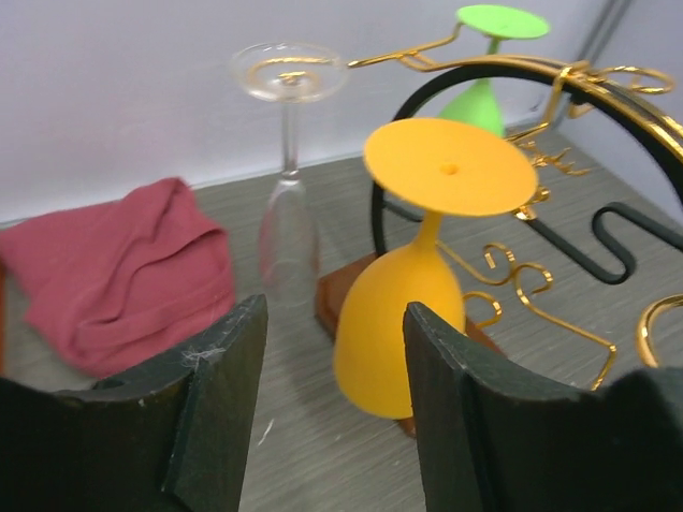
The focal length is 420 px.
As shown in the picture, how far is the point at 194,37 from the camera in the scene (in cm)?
44.5

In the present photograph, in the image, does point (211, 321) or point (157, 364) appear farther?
point (211, 321)

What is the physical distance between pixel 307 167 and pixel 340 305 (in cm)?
24.9

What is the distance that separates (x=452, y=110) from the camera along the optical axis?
395mm

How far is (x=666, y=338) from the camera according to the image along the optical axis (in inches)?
18.97

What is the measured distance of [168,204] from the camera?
49.4cm

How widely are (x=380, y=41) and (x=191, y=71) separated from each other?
0.805 ft

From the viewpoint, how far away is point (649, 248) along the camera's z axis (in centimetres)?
58.7

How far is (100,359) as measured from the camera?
0.339 meters

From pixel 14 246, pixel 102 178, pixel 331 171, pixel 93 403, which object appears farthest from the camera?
pixel 331 171

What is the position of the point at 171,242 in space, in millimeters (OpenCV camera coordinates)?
(-184, -15, 455)

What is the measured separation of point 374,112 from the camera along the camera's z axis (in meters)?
0.630

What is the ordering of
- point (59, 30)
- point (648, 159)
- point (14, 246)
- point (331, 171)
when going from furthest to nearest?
point (648, 159), point (331, 171), point (14, 246), point (59, 30)

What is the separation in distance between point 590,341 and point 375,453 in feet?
0.919

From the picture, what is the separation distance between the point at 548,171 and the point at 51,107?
2.246ft

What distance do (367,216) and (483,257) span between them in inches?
6.16

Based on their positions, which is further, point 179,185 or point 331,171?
point 331,171

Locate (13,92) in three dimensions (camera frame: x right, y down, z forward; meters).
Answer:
(-0.318, -0.158, 0.404)

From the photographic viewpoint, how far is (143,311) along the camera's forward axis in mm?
363

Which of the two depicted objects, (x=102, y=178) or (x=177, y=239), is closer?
(x=177, y=239)

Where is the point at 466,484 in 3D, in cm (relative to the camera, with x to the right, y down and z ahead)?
(2.3, 4.3, 7.8)

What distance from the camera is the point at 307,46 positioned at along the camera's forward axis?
0.510 meters

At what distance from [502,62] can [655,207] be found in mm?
576
